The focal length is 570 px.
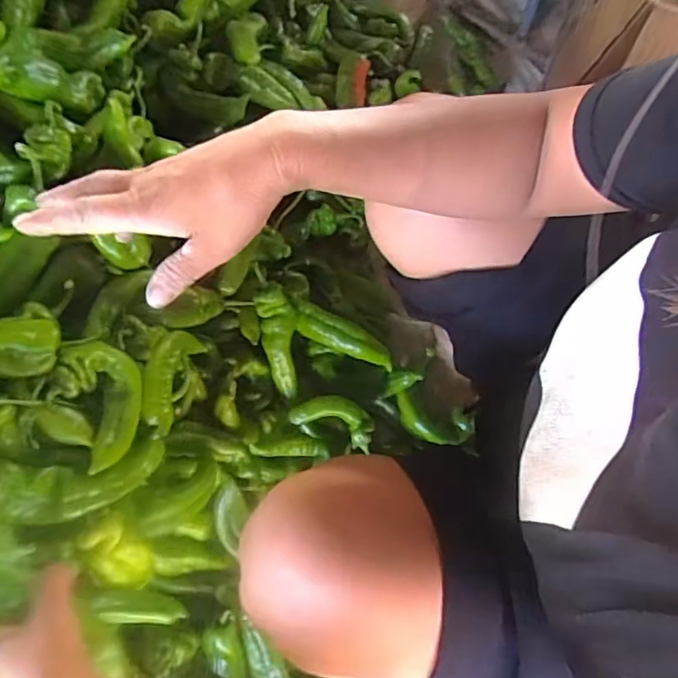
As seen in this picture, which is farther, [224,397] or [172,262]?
[224,397]

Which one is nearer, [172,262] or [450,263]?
[172,262]

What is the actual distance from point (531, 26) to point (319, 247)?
20.57 inches

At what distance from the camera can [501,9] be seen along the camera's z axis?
96.5 cm

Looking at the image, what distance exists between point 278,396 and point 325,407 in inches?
2.67

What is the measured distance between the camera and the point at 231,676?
68.9cm

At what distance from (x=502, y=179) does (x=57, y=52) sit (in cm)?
54.7

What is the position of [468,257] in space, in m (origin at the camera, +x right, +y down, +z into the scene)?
(0.103, -0.065, 0.452)

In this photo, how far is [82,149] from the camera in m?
0.614

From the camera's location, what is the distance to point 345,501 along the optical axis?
14.71 inches

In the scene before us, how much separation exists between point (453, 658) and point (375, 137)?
353 millimetres

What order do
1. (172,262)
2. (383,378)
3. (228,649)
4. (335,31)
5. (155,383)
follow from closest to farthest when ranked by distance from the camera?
1. (172,262)
2. (155,383)
3. (228,649)
4. (383,378)
5. (335,31)

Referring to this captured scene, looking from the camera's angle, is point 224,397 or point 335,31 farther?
point 335,31

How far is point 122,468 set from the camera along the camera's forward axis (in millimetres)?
542

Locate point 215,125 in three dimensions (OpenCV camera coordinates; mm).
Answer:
(-165, -284, 757)

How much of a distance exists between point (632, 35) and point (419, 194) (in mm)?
362

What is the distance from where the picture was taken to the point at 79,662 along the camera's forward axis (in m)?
0.411

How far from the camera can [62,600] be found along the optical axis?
1.477 feet

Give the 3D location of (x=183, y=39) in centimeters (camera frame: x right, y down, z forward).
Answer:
(-20.7, -39.9, 75.5)

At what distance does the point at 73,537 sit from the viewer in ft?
1.693

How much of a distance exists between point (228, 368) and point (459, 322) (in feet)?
1.141

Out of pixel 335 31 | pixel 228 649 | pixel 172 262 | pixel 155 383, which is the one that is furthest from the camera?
pixel 335 31

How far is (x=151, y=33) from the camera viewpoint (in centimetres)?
71.7
